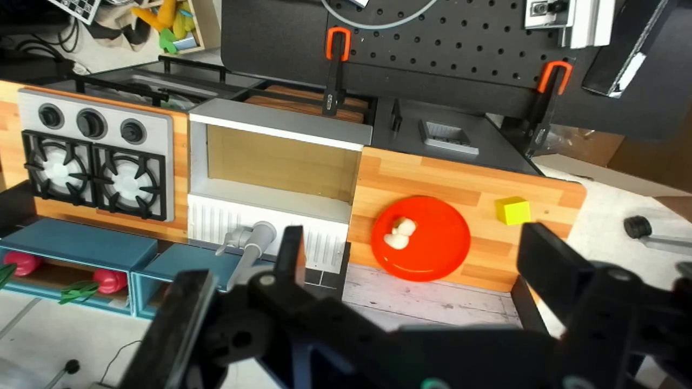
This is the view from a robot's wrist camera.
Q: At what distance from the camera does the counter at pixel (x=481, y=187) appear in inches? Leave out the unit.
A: 28.2
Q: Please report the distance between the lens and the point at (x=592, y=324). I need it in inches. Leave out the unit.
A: 3.5
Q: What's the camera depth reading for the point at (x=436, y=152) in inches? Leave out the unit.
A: 29.8
